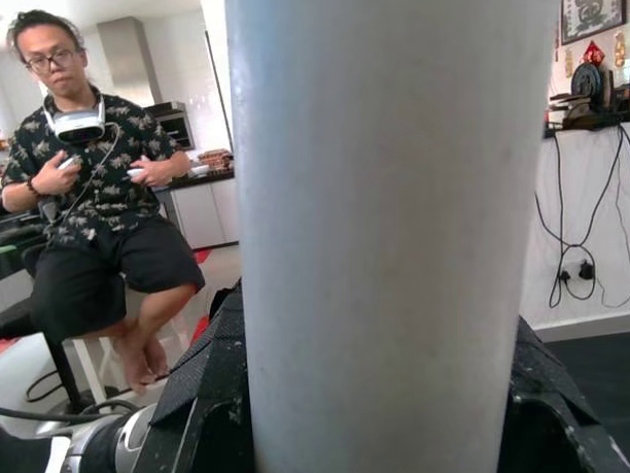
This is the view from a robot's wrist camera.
If I'm looking through this camera, how far away is the point at (32, 155)? Reply in plain English. 1.34 metres from the camera.
At which pixel can you see a seated person, and how far away, in m? Don't guess: give "skip" if it isn't shown. (98, 193), 1.40 metres
